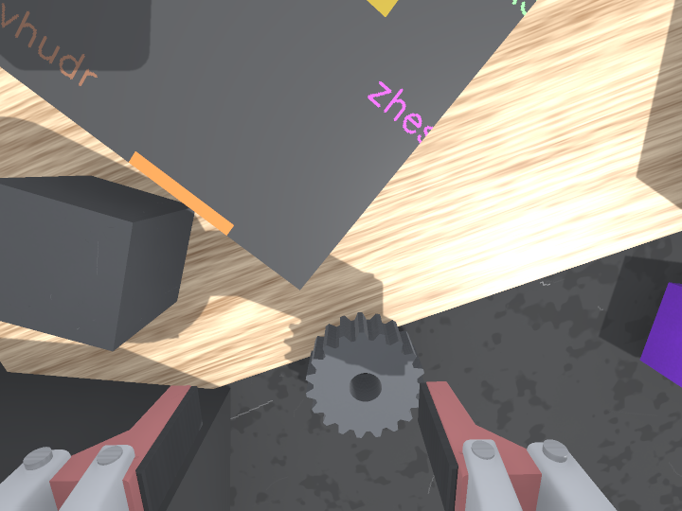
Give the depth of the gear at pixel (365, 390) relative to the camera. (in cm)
12.7 centimeters.
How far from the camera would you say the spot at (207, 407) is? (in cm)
12.9 centimeters.
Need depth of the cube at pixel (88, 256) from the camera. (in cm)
8.8 centimeters.
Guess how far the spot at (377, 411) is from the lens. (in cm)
12.1 centimeters.
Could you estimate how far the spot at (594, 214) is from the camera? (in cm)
12.0 centimeters.
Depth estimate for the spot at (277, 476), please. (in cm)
15.2 centimeters.
